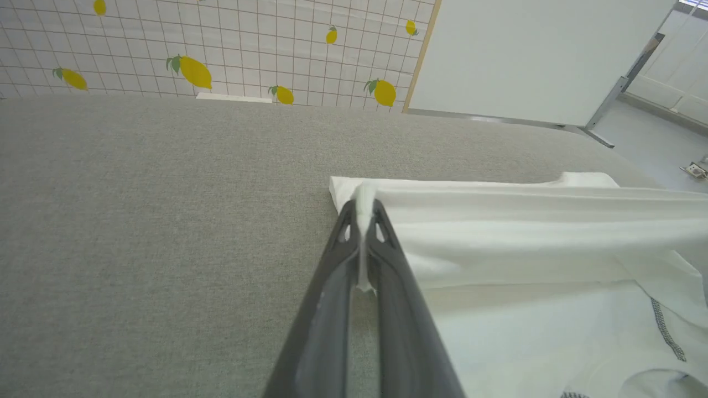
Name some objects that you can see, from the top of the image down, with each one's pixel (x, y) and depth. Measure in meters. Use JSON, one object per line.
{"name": "lemon print curtain", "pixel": [354, 54], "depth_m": 0.843}
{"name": "white board", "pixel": [553, 61], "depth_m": 1.158}

